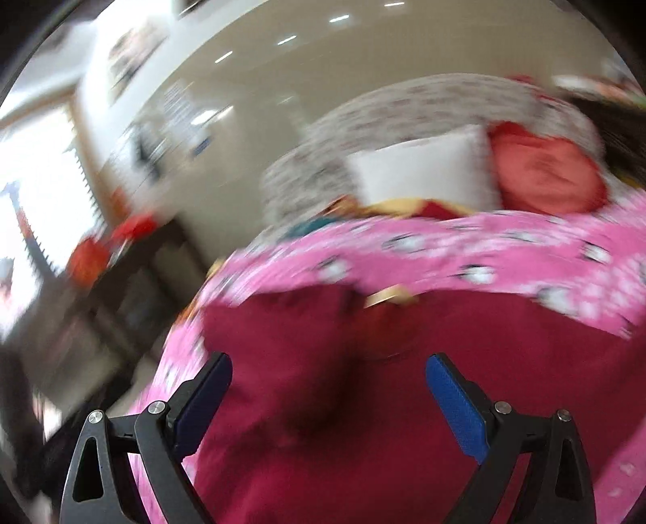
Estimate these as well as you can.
I want to know how far point (269,171) is from the camera.
Around 874 millimetres.

So which is further, point (167,196) or point (509,281)?
The farther one is point (167,196).

If you measured from the camera, would point (172,279) or point (369,337) be closer?
I'd say point (369,337).

